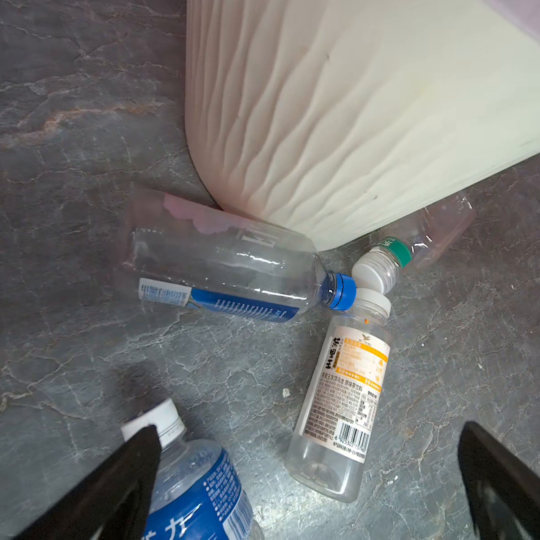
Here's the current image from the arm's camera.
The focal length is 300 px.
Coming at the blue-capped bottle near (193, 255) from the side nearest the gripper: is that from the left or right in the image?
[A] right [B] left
A
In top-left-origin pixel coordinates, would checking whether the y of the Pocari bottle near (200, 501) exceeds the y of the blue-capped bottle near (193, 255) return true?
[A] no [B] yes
B
